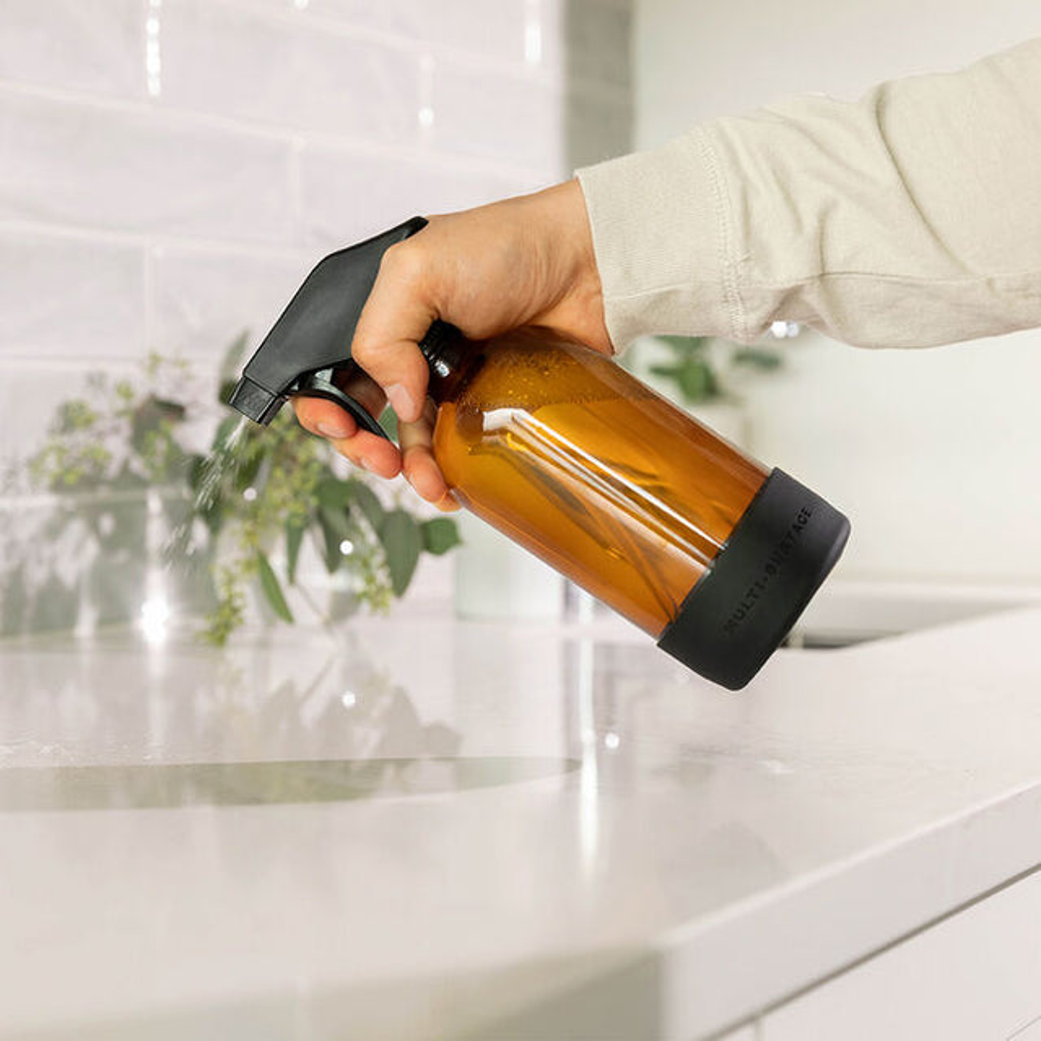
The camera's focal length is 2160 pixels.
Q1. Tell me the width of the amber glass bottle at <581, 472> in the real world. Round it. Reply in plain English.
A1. The amber glass bottle at <581, 472>: about 0.07 meters.

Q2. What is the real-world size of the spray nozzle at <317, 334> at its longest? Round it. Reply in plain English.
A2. My estimate is 0.09 meters.

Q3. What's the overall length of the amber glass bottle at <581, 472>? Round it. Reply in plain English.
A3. It comes to about 0.21 meters.

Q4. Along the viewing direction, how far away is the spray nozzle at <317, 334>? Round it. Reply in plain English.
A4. Looks like 0.76 meters.

